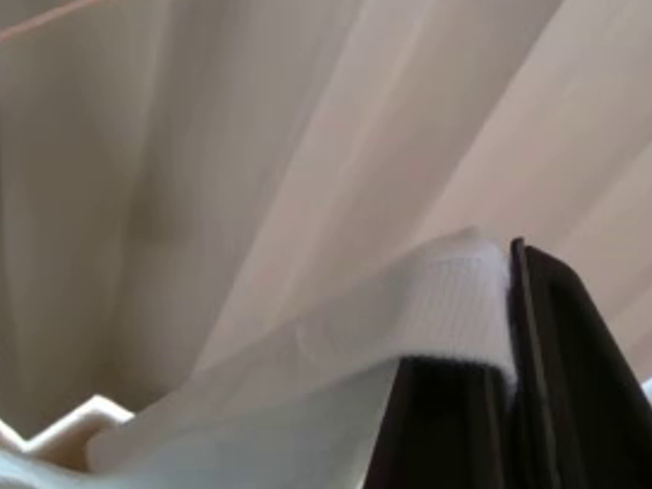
Operator: Camera distance of the point at (x=624, y=210)? Answer in meters.
Robot: ~0.858 m
Operator: Identify the one closer to the camera: the point at (x=304, y=15) or the point at (x=133, y=244).
Robot: The point at (x=304, y=15)
Operator: Tell me the distance from the viewpoint to the point at (x=280, y=148). Answer in meters.
Robot: ~0.744 m
Operator: I want to know how far the point at (x=448, y=162) is from the camera. Answer in meters.
Robot: ~0.767 m
Operator: From the point at (x=624, y=210), how far is the point at (x=90, y=56)? Answer in meters.
Robot: ~0.566 m
Operator: Tell me the distance between the camera and the point at (x=90, y=75). Answer in meters.
Robot: ~0.680 m
